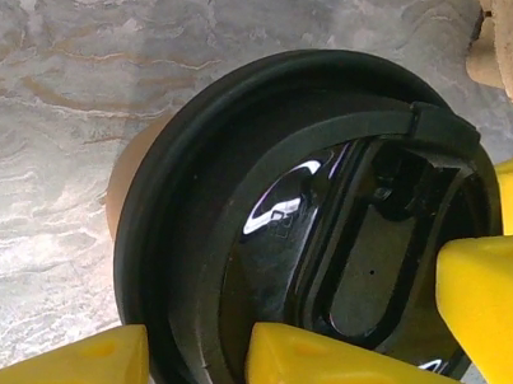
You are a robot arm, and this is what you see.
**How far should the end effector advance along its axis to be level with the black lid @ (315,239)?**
0.6 inches

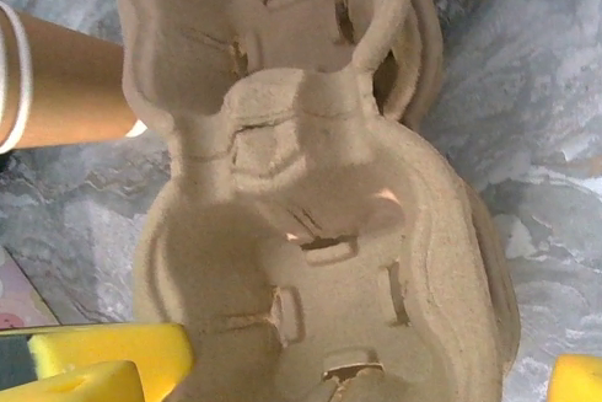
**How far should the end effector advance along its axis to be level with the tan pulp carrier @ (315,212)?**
2.8 inches

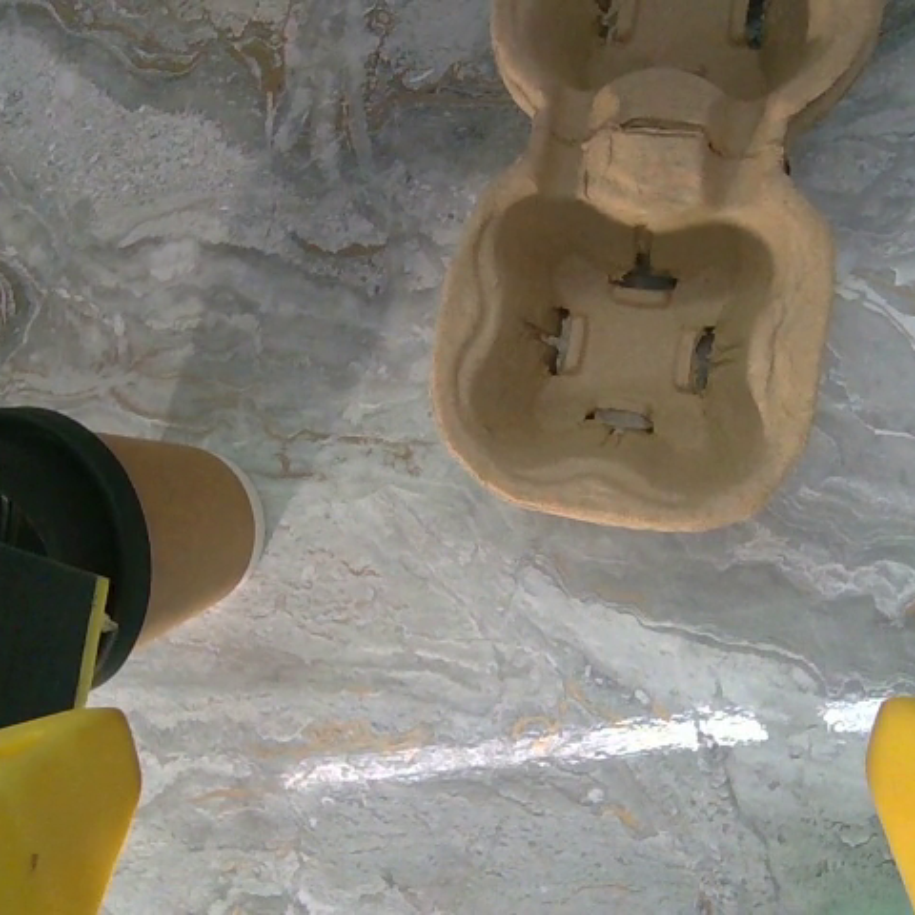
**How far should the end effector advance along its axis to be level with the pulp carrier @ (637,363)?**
6.5 inches

